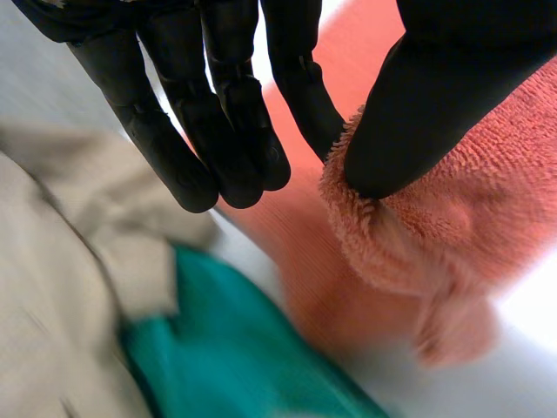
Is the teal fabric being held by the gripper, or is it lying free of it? Lying free of it
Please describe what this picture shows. A black robotic hand pinches the edge of an orange terry towel, with blurred beige and teal fabrics lying nearby on a pale surface.
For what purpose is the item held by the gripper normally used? It is normally used for drying or wiping things.
What is the depth value of the teal cloth seen at [227, 347]? (Unit: cm) ~20.5 centimeters
Identify the one closer to the camera: point [342, 367] or point [245, 215]. point [342, 367]
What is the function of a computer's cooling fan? It moves air through the computer to carry heat away from its components.
In this picture, how far from the camera is point [36, 340]? (Unit: cm) ~19.4 centimeters
